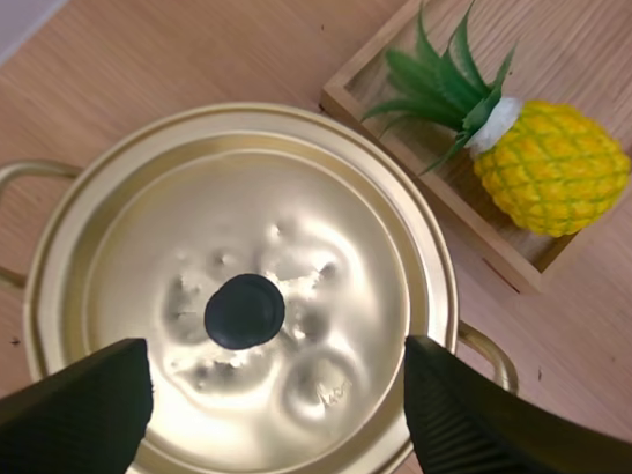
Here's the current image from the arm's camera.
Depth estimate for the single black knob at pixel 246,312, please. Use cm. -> Around 15.3 cm
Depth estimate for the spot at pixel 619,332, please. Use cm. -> Around 26.0 cm
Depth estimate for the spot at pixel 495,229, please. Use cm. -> Around 25.3 cm
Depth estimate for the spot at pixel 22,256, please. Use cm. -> Around 25.0 cm
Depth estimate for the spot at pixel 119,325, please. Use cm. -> Around 18.0 cm
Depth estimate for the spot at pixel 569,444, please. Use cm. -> Around 6.0 cm
